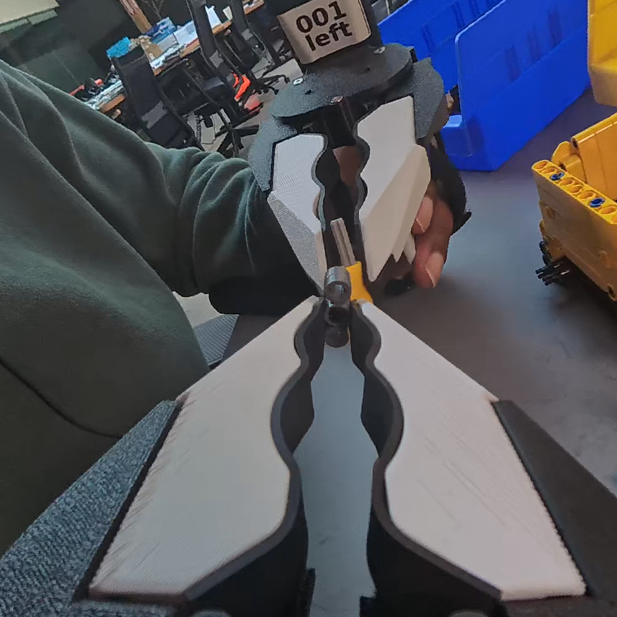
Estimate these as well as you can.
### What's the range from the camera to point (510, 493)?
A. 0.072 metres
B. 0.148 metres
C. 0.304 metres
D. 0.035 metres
A. 0.072 metres

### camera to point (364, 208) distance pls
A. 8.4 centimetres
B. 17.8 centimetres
B. 17.8 centimetres

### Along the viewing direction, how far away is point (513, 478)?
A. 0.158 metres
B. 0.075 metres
B. 0.075 metres

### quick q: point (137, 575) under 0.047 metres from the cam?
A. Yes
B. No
B. No

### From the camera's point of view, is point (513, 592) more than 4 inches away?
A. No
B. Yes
A. No

